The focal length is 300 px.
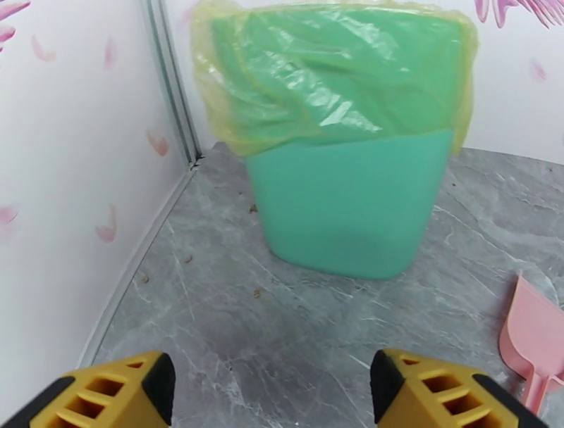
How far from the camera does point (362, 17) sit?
0.124m

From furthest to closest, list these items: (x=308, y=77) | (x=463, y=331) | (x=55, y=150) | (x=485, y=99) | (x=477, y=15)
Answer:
1. (x=485, y=99)
2. (x=477, y=15)
3. (x=55, y=150)
4. (x=463, y=331)
5. (x=308, y=77)

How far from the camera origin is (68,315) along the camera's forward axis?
29.4cm

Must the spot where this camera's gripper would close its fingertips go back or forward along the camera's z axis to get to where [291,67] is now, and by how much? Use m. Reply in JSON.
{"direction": "forward", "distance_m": 0.065}

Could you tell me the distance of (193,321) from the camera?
0.296m

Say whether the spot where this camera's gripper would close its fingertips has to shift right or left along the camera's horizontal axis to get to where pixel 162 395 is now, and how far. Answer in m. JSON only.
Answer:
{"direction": "left", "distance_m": 0.040}

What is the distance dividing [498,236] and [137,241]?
1.816 ft

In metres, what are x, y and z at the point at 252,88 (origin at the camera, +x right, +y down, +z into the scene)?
(-0.016, -0.087, 0.183)

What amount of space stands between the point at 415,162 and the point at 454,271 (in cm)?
18.5

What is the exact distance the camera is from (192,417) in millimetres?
216

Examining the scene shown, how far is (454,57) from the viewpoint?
0.434 feet

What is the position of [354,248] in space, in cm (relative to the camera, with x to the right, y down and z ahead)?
(7.3, 2.7, 26.7)

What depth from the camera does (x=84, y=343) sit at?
309 mm

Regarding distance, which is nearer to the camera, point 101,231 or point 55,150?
point 55,150

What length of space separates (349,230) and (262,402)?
0.563ft

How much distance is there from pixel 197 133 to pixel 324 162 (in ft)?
1.451

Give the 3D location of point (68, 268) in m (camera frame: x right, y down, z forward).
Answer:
(-0.267, 0.062, 0.305)

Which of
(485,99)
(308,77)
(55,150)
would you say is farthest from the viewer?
(485,99)

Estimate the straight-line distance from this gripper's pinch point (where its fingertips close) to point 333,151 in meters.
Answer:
0.150

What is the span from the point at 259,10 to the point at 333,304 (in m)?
0.268

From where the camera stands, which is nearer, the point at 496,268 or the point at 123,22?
the point at 496,268

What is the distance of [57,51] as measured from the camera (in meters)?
0.241

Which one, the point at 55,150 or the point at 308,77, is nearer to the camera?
the point at 308,77

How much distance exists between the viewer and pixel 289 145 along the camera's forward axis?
8.29 inches

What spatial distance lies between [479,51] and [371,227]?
0.431 meters

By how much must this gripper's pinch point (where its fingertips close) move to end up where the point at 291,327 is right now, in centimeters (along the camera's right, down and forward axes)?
(1.3, 5.7, 18.9)

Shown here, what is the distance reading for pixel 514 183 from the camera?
0.393 m
